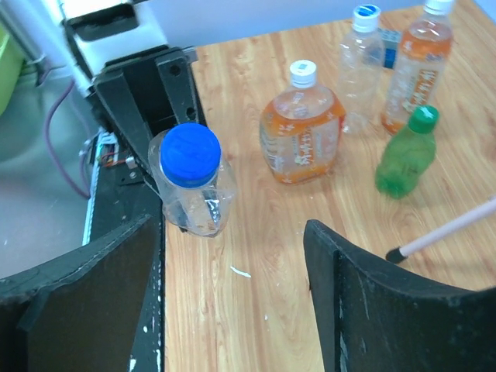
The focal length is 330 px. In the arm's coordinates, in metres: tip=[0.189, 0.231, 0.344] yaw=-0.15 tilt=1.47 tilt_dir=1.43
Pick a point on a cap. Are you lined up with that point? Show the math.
Cap: pixel (191, 151)
Going straight down, the gripper lands at: (262, 342)
Error right in the picture: about -0.018 m
Error up in the picture: about 0.035 m
Picture right, in the arm's axes = (cos(yaw), sin(yaw)) = (cos(-0.15), sin(-0.15)) = (0.989, -0.149)
Picture up, in the arm's axes = (-sin(yaw), cos(yaw)) = (0.149, 0.989)
Move = error right * picture right + error up * picture up = -0.018 * (0.989, -0.149) + 0.035 * (0.149, 0.989) = (-0.013, 0.037) m
Goal = tip + move = (0.189, 0.231) + (-0.013, 0.037) = (0.176, 0.268) m
Distance to move = sqrt((-0.013)^2 + 0.037^2) = 0.039 m
Lined up (within 0.02 m)? 0.039 >= 0.02, so no
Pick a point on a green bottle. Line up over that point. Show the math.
Green bottle: pixel (410, 151)
Going straight down, the gripper lands at: (262, 342)
Error right in the picture: about 0.198 m
Error up in the picture: about 0.200 m
Picture right, in the arm's axes = (cos(yaw), sin(yaw)) = (cos(-0.15), sin(-0.15)) = (0.989, -0.149)
Picture up, in the arm's axes = (-sin(yaw), cos(yaw)) = (0.149, 0.989)
Move = error right * picture right + error up * picture up = 0.198 * (0.989, -0.149) + 0.200 * (0.149, 0.989) = (0.226, 0.168) m
Goal = tip + move = (0.189, 0.231) + (0.226, 0.168) = (0.415, 0.399) m
Distance to move = sqrt(0.226^2 + 0.168^2) = 0.282 m
Already lined up (within 0.02 m)? 0.282 >= 0.02, so no
